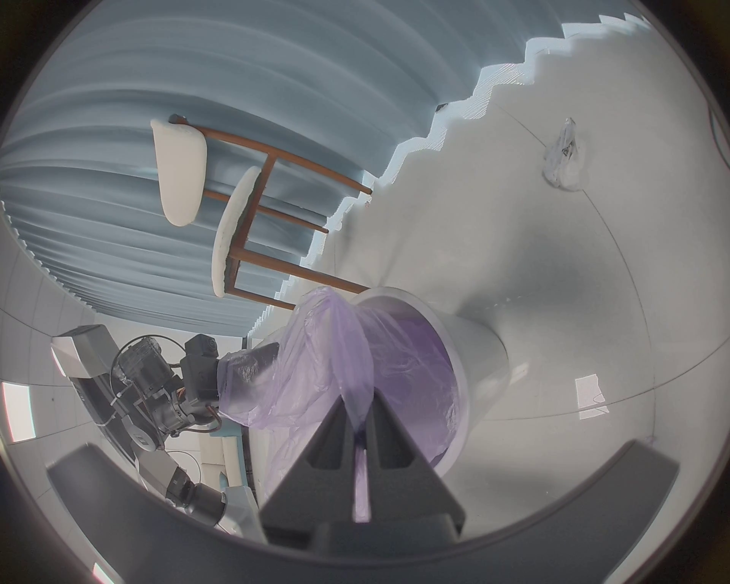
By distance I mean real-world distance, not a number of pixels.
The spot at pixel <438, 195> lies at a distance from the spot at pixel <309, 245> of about 30.0 inches.
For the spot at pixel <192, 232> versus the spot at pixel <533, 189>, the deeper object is the spot at pixel <192, 232>.
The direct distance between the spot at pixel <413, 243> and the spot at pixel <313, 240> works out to 26.8 inches.
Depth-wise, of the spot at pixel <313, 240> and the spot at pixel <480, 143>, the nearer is the spot at pixel <480, 143>.
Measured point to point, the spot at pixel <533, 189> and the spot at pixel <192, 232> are 50.2 inches apart.
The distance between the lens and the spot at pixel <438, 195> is 18.1 inches.
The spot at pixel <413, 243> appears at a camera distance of 20.1 inches.
